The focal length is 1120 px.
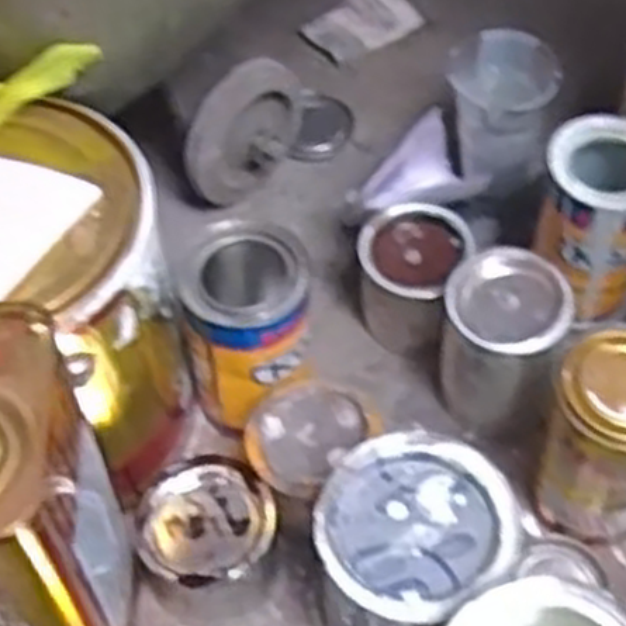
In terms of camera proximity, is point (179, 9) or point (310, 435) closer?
point (179, 9)

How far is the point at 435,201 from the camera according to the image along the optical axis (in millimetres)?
751

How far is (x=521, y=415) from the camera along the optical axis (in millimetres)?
704

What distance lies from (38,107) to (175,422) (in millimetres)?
225

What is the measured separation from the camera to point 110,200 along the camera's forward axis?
1.851ft

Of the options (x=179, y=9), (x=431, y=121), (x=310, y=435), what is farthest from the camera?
(x=431, y=121)

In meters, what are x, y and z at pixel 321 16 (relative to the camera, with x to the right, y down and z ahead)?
(0.008, -0.253, 0.946)

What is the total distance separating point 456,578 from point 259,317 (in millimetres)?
179

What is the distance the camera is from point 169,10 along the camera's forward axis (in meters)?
0.580

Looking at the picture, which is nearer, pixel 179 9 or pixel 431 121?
pixel 179 9

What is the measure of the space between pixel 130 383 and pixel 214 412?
0.126m

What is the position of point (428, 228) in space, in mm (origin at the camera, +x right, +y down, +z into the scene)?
(77, -56, 738)

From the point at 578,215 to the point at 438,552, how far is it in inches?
9.30

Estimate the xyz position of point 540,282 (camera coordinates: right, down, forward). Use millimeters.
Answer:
(138, -19, 665)

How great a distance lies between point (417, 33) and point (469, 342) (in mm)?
384

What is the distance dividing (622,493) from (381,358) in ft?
0.669

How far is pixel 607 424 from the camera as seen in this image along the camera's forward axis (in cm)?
56.5

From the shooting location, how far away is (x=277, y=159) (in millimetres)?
838

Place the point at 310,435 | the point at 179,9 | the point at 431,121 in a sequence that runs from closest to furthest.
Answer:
1. the point at 179,9
2. the point at 310,435
3. the point at 431,121

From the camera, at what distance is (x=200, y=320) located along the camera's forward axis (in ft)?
2.049

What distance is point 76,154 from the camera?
588 mm

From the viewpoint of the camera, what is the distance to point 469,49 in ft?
2.565
